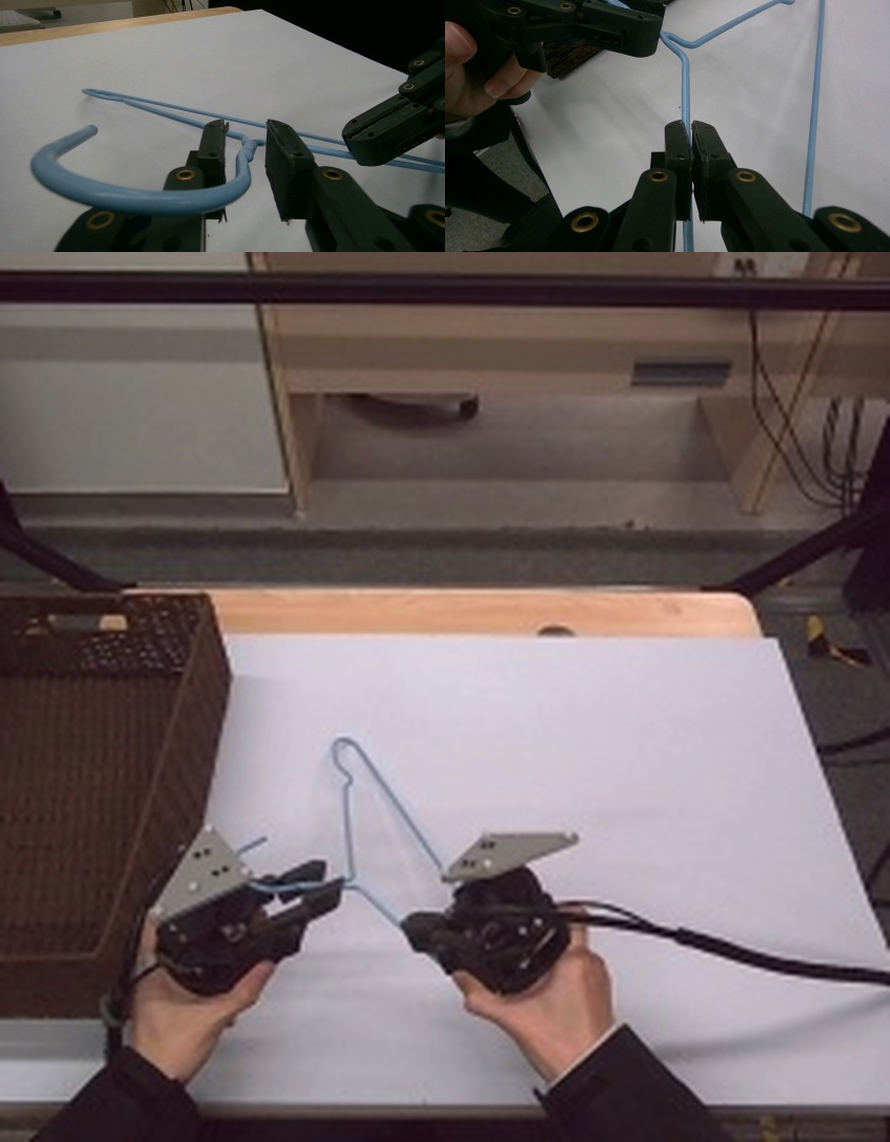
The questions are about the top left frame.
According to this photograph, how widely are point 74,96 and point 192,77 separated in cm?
14.3

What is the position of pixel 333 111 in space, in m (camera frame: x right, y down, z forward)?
(0.150, -0.021, 0.305)

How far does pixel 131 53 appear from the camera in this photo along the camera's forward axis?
1.109 feet

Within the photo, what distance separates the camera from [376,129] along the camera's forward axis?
0.124m

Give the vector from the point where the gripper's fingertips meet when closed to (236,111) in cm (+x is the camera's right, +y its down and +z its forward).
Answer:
(0.7, -2.5, 16.0)

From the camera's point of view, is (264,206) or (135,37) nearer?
(264,206)

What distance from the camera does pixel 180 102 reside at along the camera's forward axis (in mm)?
272

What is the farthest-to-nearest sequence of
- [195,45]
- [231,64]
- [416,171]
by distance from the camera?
1. [195,45]
2. [231,64]
3. [416,171]

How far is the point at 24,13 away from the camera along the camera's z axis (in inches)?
62.29

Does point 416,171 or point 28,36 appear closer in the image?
point 416,171

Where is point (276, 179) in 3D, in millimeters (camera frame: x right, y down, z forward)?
(21, 21, 89)

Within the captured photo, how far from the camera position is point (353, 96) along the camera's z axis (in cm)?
34.0

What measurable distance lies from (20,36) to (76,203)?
1.145ft

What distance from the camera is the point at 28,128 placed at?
21.1 centimetres

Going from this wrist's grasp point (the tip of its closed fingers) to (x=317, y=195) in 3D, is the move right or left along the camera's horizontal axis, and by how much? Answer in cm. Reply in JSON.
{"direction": "right", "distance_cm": 1.9}

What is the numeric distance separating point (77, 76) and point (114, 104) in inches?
2.99

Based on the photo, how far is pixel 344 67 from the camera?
16.08 inches

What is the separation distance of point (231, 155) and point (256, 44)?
27.9 cm

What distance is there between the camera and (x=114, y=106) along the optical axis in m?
0.250

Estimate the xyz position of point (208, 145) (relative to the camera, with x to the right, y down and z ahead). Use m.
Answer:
(-0.005, 0.007, 0.085)

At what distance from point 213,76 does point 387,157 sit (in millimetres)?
242

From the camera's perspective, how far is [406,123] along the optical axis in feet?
0.387

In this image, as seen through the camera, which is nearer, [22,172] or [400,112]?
[400,112]

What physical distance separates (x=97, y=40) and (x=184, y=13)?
0.854 ft

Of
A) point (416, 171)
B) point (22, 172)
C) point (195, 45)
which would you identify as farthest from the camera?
point (195, 45)

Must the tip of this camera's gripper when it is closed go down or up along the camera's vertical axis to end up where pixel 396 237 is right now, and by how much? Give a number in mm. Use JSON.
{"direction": "down", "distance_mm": 17}

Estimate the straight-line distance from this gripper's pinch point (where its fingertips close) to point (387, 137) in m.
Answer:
0.079
